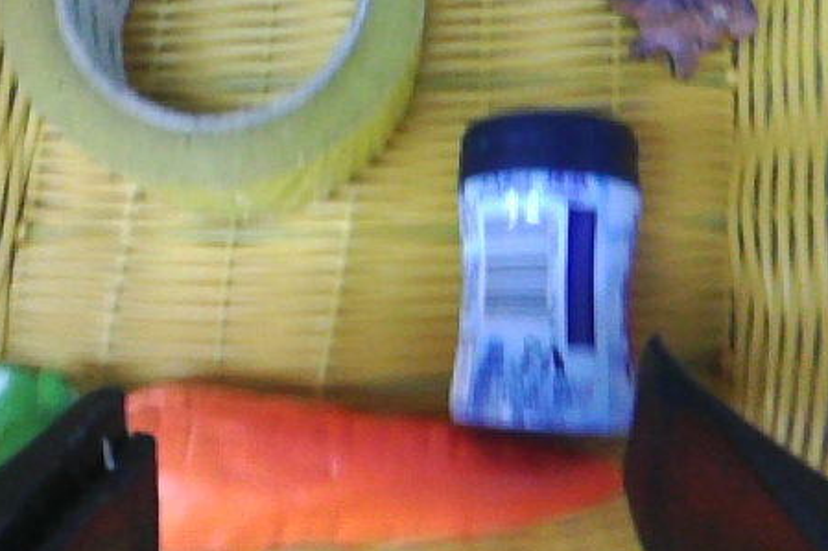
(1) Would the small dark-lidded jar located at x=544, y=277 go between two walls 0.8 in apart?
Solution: No.
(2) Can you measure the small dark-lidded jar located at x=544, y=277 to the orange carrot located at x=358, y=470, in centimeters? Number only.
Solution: 6.7
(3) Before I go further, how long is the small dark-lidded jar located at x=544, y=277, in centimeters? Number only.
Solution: 8.0
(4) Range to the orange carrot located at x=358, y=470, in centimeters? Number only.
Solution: 22.7
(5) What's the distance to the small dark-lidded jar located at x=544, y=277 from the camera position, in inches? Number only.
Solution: 8.8
